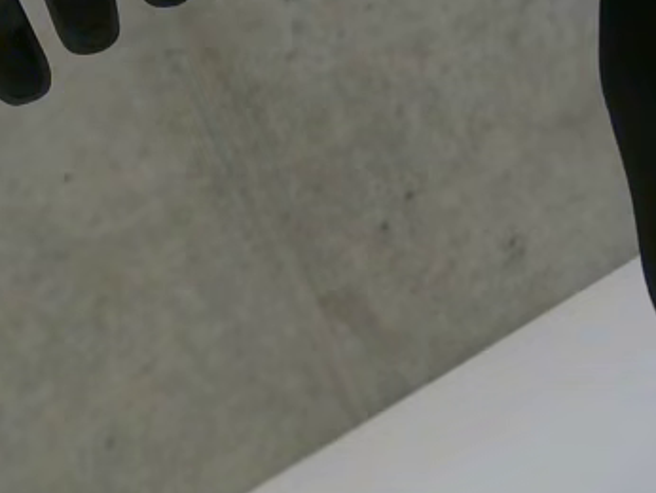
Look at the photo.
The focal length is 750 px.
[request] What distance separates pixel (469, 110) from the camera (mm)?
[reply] 739 mm
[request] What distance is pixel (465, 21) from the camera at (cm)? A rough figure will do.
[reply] 74 cm
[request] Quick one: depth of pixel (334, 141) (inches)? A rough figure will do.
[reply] 27 in
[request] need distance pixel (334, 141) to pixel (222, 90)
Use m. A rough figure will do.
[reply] 0.11 m
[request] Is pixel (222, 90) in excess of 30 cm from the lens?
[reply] Yes
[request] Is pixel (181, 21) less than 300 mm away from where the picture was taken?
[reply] No
